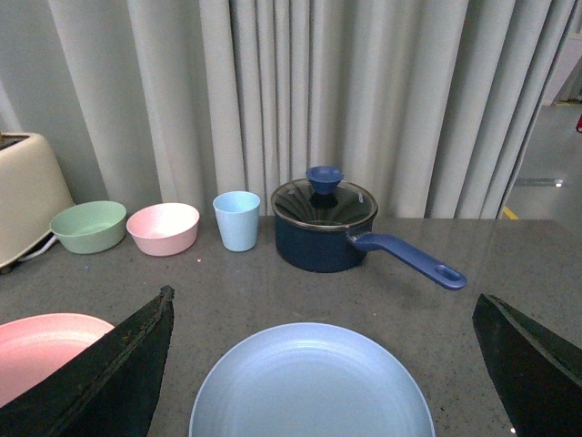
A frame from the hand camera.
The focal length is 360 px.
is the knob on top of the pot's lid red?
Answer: no, the knob on the lid is blue.
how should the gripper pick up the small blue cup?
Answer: close the jaws gently around its sides and keep it upright as you lift.
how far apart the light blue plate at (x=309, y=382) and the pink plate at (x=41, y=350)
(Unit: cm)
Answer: roughly 30.5cm
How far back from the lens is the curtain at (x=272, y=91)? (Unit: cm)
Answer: roughly 57.8cm
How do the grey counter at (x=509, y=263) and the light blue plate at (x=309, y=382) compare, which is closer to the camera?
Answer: the light blue plate
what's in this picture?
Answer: a dark grey tabletop with a blue pot with a lid, a light blue cup, green and pink bowls, a pale blue plate, a pink plate and part of a cream appliance, in front of grey curtains, with dark gripper fingers at the edges.
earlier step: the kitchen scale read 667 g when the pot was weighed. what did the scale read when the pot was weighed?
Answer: 667 g
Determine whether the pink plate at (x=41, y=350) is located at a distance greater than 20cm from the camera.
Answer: yes
